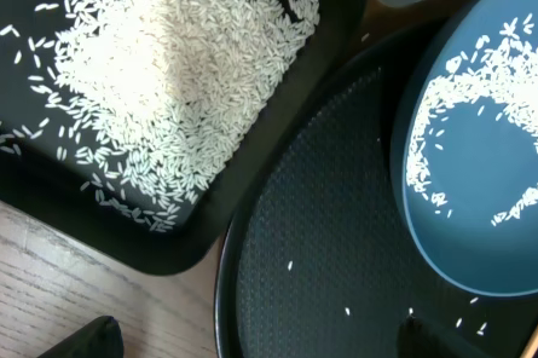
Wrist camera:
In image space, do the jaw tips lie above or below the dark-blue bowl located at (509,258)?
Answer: below
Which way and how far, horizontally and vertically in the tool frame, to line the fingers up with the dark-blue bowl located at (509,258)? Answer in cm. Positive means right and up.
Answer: (17.4, -8.6)
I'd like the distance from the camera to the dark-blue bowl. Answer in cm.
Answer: 27.2
